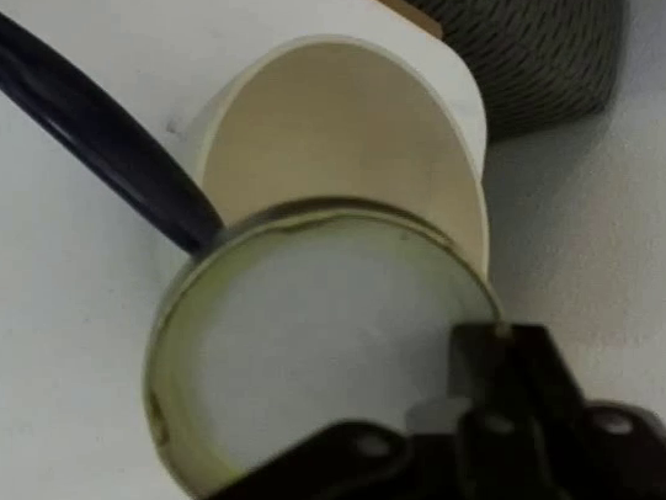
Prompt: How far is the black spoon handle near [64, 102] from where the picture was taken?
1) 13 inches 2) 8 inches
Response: 2) 8 inches

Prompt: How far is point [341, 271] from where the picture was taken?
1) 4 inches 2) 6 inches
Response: 2) 6 inches

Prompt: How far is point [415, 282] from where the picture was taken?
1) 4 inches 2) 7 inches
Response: 2) 7 inches

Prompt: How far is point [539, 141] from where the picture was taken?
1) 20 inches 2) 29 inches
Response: 2) 29 inches

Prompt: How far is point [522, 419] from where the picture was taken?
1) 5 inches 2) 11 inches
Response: 1) 5 inches

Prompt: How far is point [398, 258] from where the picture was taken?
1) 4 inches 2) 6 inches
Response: 2) 6 inches

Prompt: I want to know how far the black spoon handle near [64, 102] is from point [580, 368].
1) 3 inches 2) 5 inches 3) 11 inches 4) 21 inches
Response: 4) 21 inches

